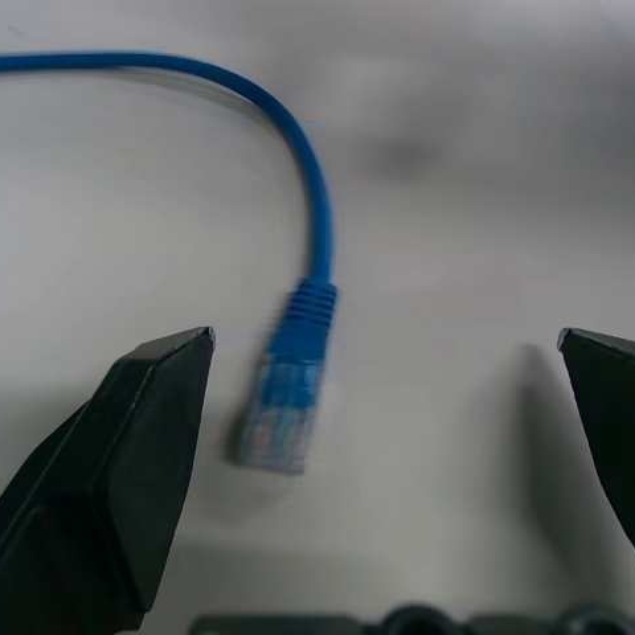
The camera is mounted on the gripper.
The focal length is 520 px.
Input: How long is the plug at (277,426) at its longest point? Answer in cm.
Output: 3.9
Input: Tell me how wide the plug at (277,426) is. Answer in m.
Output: 0.011
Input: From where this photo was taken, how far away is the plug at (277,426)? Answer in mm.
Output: 93
